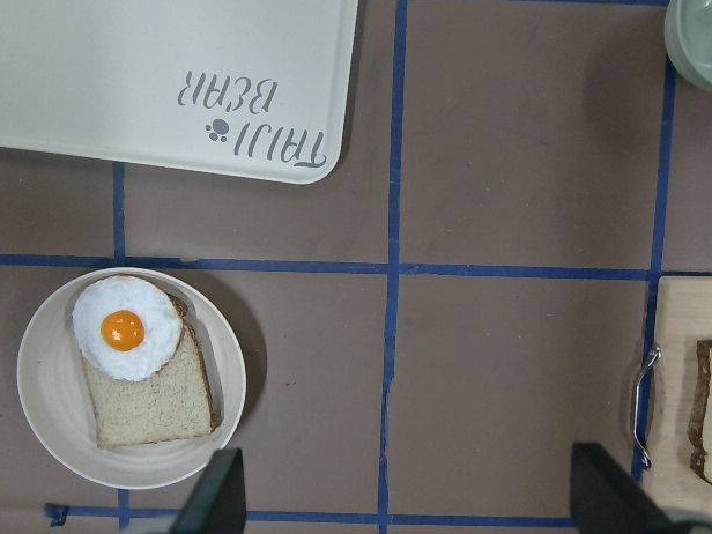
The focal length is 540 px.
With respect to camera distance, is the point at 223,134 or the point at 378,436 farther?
the point at 378,436

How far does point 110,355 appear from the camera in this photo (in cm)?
47.0

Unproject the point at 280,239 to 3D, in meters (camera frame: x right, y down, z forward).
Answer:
(-0.068, -0.024, 0.484)

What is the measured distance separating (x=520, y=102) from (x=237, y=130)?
24.8 cm

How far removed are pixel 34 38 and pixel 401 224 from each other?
0.356 meters

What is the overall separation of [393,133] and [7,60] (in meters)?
0.340

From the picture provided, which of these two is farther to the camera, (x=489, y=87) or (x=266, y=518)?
(x=266, y=518)

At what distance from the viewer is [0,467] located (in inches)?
20.26

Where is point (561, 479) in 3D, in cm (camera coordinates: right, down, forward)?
(19.3, 20.0, 50.4)

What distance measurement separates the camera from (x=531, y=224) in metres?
0.478

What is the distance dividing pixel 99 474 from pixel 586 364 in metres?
0.453

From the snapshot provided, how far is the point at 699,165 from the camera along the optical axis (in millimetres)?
471

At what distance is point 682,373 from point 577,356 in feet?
0.302

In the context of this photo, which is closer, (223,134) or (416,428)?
(223,134)

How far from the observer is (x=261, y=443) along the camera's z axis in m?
0.506

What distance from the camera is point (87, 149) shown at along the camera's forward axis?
47.3 centimetres

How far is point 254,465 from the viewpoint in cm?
50.9

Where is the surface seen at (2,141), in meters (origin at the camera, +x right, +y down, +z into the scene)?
(-0.310, -0.110, 0.473)

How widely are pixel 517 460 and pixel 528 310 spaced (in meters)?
0.143

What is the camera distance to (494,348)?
49.1cm

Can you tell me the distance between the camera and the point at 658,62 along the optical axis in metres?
0.462
